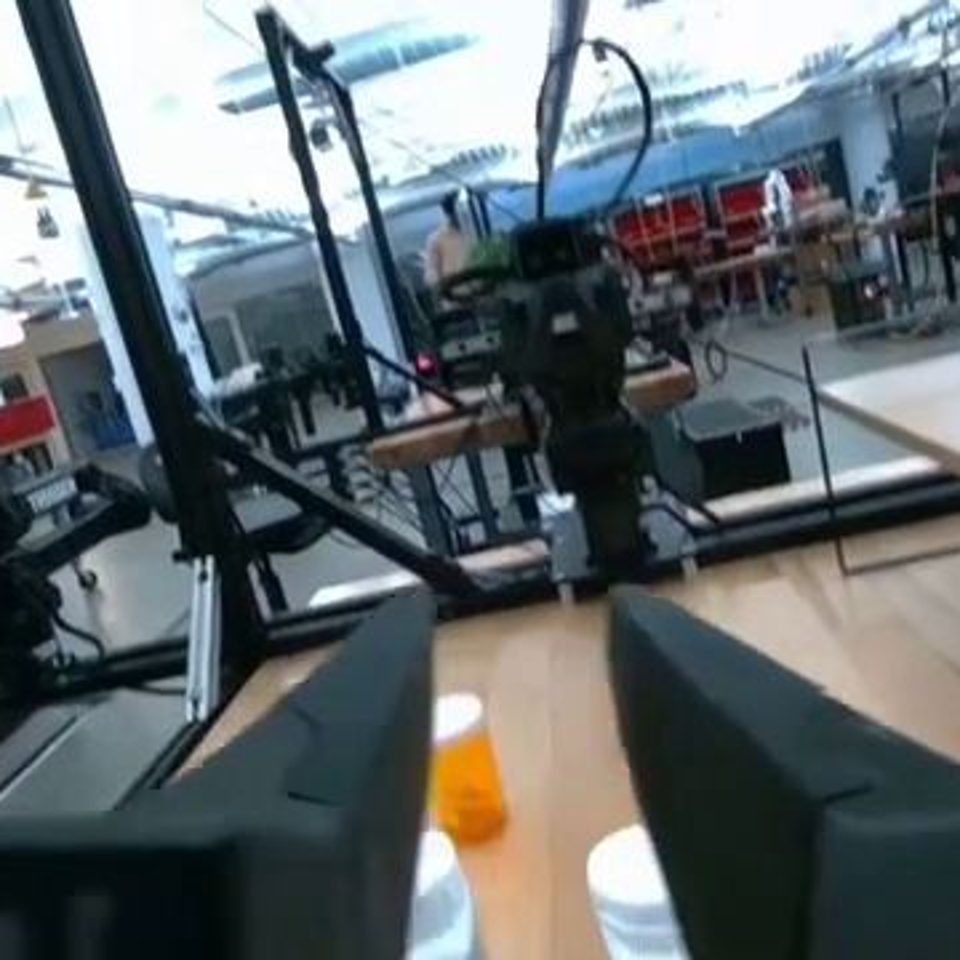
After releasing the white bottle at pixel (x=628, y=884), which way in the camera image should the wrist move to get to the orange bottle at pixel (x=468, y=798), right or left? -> left
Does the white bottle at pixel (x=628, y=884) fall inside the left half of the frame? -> no
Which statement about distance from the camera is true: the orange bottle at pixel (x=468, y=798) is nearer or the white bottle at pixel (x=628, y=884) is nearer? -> the white bottle is nearer
